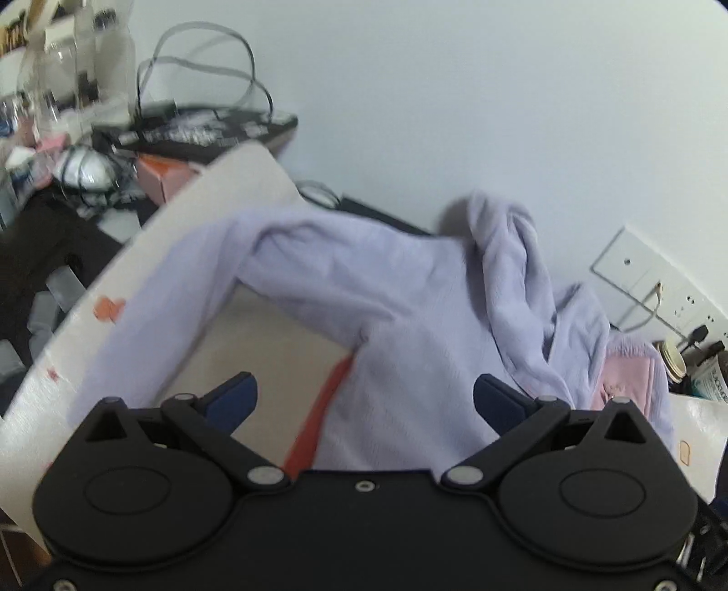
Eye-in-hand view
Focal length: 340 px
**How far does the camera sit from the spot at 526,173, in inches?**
14.8 in

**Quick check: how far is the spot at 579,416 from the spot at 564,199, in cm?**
39.6 cm

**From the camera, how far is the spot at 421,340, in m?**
0.317 m

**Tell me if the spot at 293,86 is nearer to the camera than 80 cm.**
yes

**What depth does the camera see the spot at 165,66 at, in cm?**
41.3 cm

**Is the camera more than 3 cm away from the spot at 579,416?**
yes

